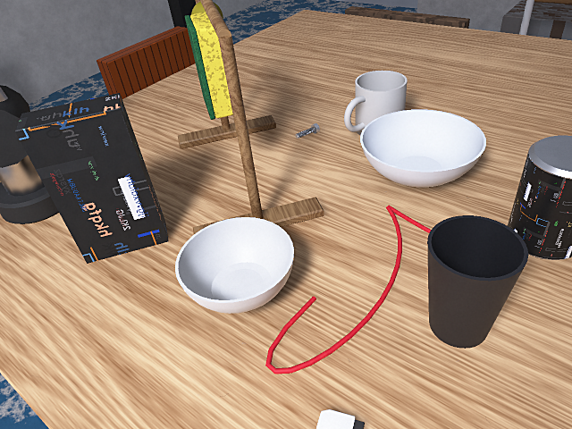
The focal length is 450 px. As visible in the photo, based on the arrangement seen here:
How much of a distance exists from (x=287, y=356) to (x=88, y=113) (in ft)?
0.981

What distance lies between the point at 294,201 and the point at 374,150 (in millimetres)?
138

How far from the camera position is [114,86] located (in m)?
2.260

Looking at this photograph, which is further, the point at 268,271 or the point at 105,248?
the point at 105,248

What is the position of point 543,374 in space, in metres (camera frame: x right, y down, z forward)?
(0.215, 0.134, 0.376)

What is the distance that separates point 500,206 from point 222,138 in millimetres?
423

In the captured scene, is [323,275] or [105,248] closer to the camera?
[323,275]

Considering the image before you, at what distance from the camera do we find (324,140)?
2.298 feet

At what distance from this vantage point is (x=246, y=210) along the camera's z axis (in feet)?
1.921

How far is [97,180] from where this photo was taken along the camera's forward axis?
0.477 m

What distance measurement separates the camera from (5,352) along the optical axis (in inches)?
17.66

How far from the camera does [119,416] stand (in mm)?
385

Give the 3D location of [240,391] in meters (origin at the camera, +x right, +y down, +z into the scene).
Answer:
(-0.039, 0.154, 0.391)

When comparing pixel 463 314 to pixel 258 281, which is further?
pixel 258 281

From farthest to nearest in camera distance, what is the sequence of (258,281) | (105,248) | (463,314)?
(105,248) > (258,281) > (463,314)

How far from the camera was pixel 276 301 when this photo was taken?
464 millimetres

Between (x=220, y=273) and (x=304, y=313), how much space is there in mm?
107

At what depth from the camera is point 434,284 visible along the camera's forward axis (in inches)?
14.56

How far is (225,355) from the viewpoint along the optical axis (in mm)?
421

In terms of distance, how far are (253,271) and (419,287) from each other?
17.6cm

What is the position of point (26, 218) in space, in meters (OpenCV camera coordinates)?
(-0.346, 0.005, 0.600)

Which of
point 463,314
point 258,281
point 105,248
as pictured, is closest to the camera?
point 463,314

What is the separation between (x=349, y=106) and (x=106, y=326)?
42.6 centimetres
